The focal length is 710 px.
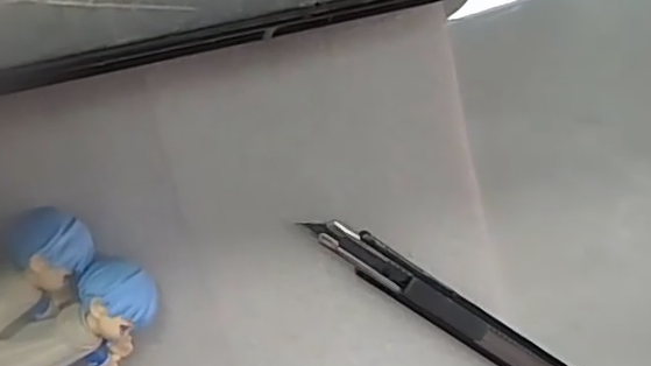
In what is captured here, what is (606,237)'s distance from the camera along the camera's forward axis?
29.1cm

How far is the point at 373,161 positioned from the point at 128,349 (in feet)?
0.37

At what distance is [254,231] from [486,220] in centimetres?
8.8

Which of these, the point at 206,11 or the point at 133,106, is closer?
the point at 206,11

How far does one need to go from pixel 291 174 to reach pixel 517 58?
94mm

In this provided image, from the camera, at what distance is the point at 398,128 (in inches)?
10.46

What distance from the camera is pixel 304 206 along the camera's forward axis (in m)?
0.26

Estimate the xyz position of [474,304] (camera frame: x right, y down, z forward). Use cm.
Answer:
(5.5, 4.6, 27.3)

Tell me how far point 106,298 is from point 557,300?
17.5 centimetres

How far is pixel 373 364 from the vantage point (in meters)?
0.28

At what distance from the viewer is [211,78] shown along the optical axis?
25.1 centimetres

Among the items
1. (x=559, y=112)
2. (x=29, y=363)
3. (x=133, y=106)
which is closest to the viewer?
(x=29, y=363)

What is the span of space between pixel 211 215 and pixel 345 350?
0.242 feet

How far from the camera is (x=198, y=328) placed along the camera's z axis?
26.4 cm

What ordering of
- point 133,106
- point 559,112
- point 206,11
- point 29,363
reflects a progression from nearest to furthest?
point 206,11 < point 29,363 < point 133,106 < point 559,112

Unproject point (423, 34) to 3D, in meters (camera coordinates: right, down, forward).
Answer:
(0.035, -0.053, 0.262)

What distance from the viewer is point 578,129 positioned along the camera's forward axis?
28.3 cm

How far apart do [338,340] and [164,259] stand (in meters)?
0.07

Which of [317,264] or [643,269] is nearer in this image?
[317,264]

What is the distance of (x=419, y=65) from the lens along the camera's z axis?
26.4 centimetres

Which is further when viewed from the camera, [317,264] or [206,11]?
[317,264]

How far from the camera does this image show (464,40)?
26.6cm

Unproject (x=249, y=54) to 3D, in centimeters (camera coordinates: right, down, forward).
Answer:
(-2.7, -4.6, 25.3)
